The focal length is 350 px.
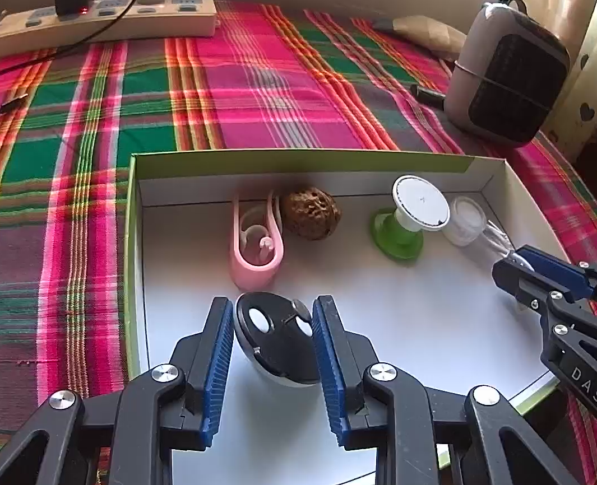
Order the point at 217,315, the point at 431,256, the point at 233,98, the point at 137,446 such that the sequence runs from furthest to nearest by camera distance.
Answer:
the point at 233,98
the point at 431,256
the point at 217,315
the point at 137,446

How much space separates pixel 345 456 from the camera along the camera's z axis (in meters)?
0.118

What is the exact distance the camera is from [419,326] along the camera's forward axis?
16.2 centimetres

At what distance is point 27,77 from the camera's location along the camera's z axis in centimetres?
20.1

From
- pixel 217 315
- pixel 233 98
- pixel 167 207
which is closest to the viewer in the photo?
pixel 217 315

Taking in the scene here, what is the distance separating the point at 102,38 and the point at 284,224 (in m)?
0.274

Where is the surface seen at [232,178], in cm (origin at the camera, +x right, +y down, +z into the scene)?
(-3.1, -3.0, 16.1)

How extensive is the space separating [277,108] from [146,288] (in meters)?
0.161

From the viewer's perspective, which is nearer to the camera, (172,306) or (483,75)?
(172,306)

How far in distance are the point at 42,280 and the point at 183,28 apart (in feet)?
0.886

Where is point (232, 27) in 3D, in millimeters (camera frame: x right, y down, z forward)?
(-69, -233, 318)

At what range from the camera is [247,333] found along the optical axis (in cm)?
11.7

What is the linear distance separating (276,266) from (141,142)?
0.388 ft

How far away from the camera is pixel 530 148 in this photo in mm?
338

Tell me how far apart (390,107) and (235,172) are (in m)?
0.188

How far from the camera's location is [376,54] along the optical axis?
365mm

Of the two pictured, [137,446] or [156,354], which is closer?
[137,446]

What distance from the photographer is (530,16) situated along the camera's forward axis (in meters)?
0.379

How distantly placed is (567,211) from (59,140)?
1.468ft

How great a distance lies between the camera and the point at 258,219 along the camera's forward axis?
15.2cm

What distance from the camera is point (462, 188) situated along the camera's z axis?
0.227 meters

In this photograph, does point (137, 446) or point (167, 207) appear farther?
point (167, 207)

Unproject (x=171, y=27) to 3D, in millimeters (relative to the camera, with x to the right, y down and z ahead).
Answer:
(-120, -206, 269)
